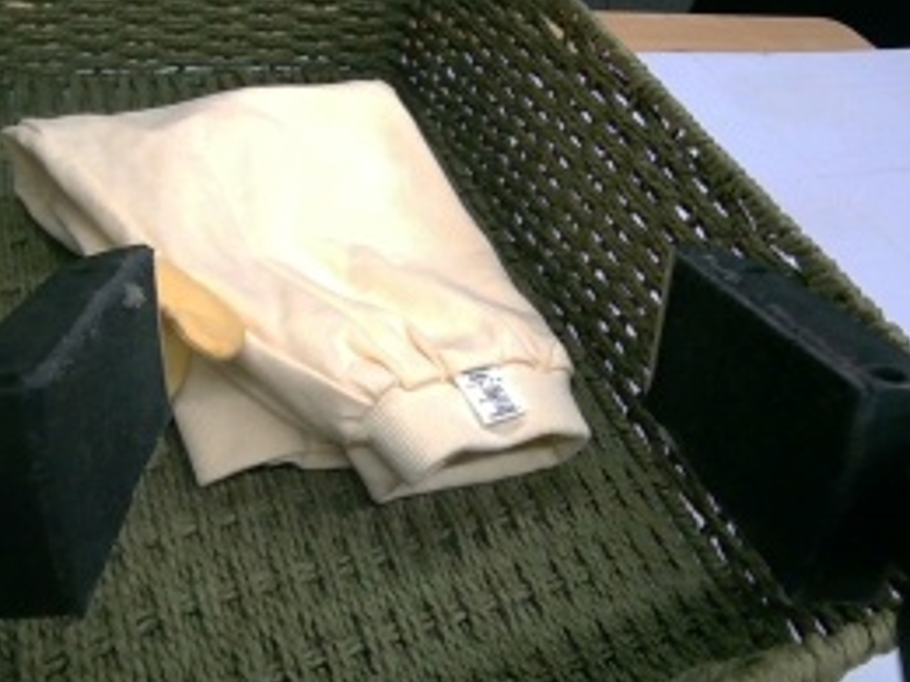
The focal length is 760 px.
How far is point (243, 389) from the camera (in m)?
0.255
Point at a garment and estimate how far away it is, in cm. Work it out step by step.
Position in the image: (330, 257)
Edges: (184, 103), (432, 492)
Size in the image = √((432 - 184)² + (492 - 103)²) = 461 px
True size ≈ 18.7 cm
Depth = focal length · true size / size in the image = 760 · 18.7 / 461 = 30.8 cm
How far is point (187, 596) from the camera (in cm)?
23.7
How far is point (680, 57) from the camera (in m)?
0.575
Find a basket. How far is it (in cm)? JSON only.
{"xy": [610, 152], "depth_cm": 29.8}
